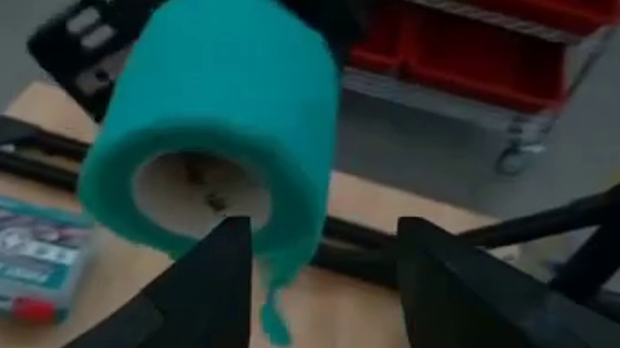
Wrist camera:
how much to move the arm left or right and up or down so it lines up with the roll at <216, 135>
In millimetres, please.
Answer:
left by 22, up by 15
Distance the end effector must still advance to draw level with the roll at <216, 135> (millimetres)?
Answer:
18
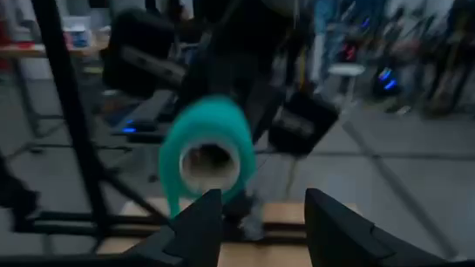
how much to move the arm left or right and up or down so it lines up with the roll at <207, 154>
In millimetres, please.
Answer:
left by 23, up by 3
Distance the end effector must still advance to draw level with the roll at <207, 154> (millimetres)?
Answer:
42
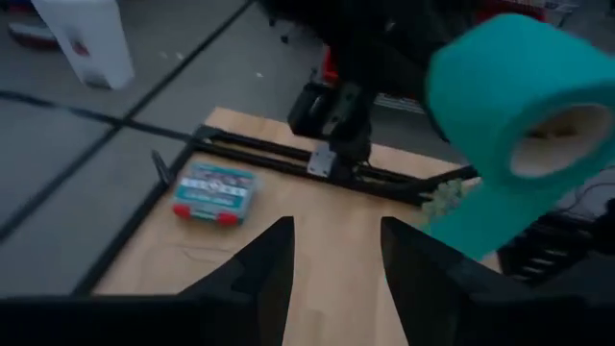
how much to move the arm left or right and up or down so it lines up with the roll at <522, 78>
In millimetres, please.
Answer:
right by 59, up by 51
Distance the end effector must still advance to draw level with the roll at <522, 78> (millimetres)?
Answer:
8
